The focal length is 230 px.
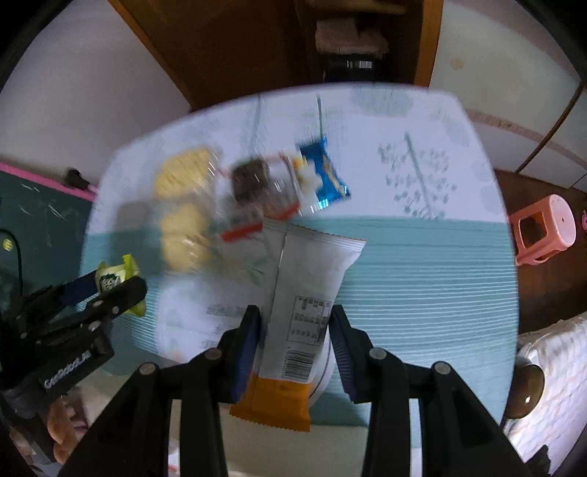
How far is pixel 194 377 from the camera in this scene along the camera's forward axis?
2.44 inches

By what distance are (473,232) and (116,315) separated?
12.12 inches

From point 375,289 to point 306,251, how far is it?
97mm

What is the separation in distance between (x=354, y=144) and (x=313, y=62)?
1.119 meters

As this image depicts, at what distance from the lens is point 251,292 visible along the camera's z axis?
0.665ft

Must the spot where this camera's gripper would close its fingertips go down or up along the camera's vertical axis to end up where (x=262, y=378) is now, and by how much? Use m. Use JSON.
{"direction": "down", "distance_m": 0.033}

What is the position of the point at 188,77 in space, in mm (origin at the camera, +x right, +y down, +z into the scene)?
(-678, -1117, 987)

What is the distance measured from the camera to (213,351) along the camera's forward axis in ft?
0.255

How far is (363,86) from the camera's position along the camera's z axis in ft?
0.774

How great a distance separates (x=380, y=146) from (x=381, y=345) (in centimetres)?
19.7

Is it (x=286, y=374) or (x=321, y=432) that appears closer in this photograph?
(x=286, y=374)

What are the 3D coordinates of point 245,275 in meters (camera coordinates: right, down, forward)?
(-0.046, 0.022, 0.208)

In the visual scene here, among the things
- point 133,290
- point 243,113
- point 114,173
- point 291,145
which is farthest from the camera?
point 114,173

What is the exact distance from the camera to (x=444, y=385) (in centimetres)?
5.4

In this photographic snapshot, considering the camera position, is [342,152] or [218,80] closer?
[342,152]

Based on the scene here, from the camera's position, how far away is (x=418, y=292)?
0.170 metres

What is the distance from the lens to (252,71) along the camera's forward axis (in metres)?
1.002

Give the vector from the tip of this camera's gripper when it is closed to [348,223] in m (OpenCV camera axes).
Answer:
(0.048, -0.063, 0.069)

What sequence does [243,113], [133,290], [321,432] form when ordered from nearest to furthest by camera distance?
[133,290], [321,432], [243,113]

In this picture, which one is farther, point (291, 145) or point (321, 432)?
point (291, 145)

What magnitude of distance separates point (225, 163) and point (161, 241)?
0.386ft

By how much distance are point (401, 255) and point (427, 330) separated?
0.232 ft

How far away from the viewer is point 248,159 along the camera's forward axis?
0.716ft

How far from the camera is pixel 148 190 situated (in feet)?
0.899

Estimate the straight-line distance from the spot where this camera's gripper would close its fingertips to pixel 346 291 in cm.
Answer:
7.0

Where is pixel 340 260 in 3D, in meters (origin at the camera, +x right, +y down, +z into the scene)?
(0.023, 0.004, 0.113)

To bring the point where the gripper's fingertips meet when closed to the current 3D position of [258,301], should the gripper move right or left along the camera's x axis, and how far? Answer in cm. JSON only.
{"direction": "left", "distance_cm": 3.3}
